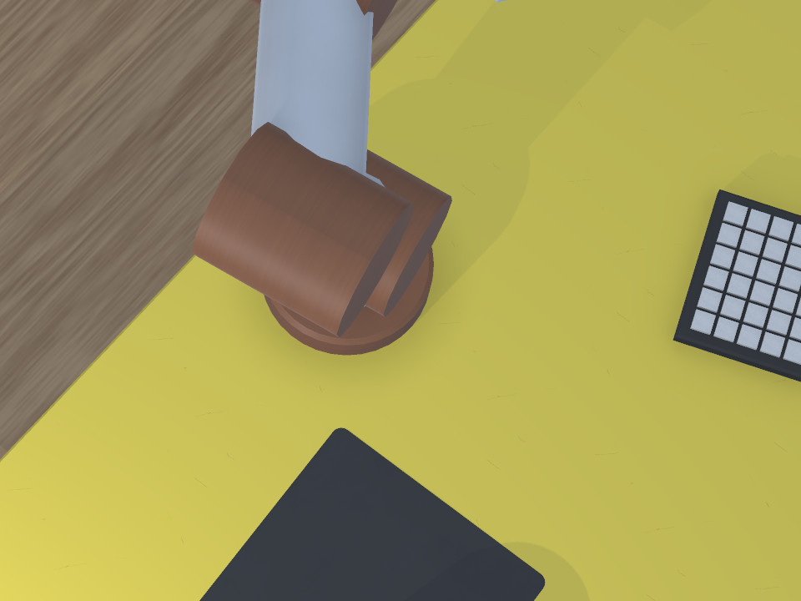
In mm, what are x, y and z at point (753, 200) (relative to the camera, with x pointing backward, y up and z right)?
(-2078, 80, 282)

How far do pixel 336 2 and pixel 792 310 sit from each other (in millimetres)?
489

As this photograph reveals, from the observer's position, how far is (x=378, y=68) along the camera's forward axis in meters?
2.106

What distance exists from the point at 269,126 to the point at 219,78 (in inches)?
48.05

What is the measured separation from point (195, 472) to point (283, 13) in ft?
1.311

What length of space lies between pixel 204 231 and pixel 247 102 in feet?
4.059

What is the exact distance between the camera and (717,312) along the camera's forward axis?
204.7cm

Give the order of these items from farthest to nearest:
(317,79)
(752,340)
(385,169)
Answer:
(752,340), (385,169), (317,79)

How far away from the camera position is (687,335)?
6.690ft

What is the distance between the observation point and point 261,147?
169.9 centimetres

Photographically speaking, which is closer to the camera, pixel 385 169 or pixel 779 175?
pixel 385 169

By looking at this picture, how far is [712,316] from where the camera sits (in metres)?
2.042

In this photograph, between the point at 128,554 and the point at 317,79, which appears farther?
the point at 128,554

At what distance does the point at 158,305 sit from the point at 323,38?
35.3 cm

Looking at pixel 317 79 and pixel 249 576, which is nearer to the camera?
pixel 317 79

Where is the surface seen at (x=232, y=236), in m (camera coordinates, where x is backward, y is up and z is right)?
(-1.693, 0.042, -0.109)

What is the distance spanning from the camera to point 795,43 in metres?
2.136

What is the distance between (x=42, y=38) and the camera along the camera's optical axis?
2931 mm

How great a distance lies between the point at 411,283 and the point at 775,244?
0.965 ft

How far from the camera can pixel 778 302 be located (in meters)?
2.049

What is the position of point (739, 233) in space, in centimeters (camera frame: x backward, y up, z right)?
(-206.5, 5.3, 26.9)

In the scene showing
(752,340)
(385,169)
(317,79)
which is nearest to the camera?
(317,79)

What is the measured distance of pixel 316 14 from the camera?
1774 millimetres
